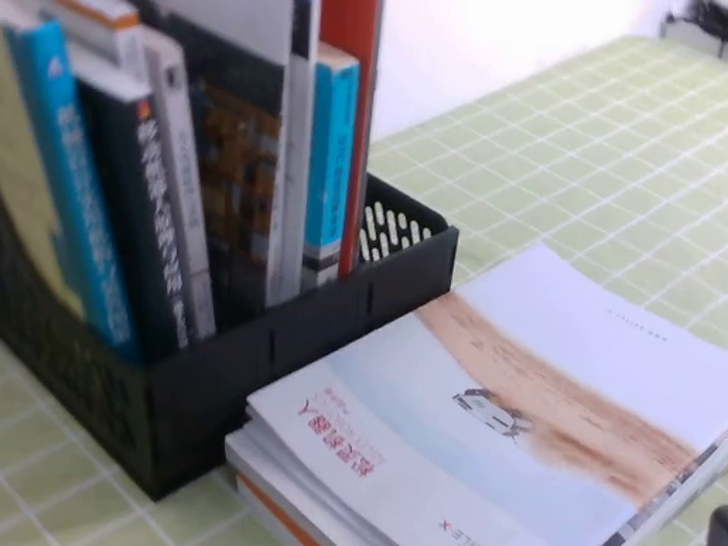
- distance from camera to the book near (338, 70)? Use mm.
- approximately 431 mm
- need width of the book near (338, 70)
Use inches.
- approximately 0.9 in
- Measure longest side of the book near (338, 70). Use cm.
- approximately 13.5 cm
